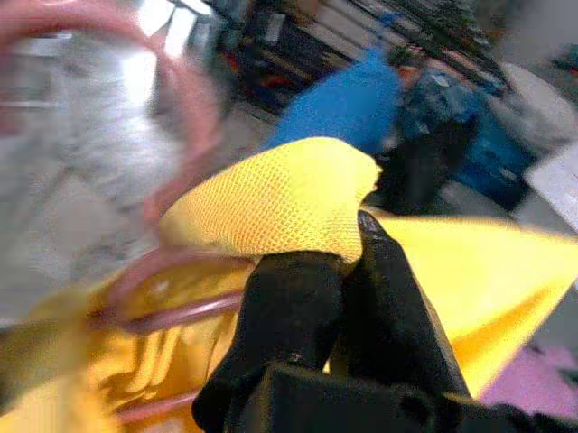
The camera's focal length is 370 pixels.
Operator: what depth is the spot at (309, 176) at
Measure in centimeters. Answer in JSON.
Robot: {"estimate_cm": 6.4}
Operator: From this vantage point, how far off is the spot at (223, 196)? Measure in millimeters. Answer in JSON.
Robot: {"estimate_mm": 67}
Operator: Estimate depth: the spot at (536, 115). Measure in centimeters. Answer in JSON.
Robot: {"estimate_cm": 100.4}
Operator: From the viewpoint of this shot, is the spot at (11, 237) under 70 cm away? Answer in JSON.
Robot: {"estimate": false}
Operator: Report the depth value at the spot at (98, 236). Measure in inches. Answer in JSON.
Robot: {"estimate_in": 39.1}
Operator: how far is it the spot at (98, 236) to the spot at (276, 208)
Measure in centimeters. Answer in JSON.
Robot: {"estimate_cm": 106.6}
